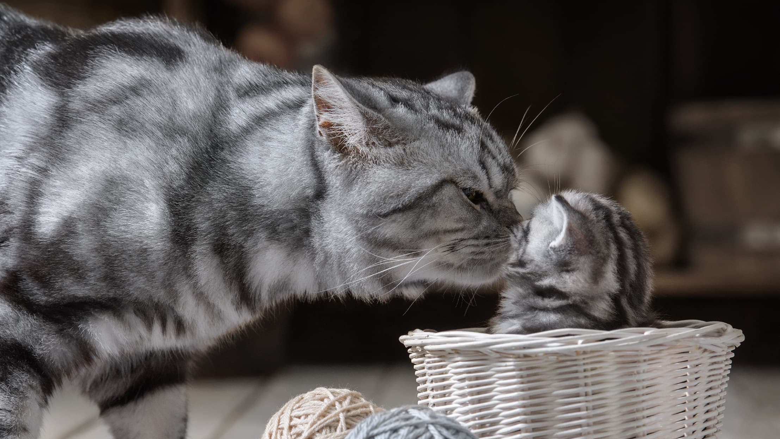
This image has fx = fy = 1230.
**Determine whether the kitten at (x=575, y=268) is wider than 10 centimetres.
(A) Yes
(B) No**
(B) No

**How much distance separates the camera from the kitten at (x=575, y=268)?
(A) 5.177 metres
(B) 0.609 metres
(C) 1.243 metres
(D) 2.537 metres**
(B) 0.609 metres

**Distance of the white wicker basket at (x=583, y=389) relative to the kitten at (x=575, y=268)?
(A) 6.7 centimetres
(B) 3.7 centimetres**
(A) 6.7 centimetres

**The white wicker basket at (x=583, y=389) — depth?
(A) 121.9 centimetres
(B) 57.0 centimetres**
(B) 57.0 centimetres

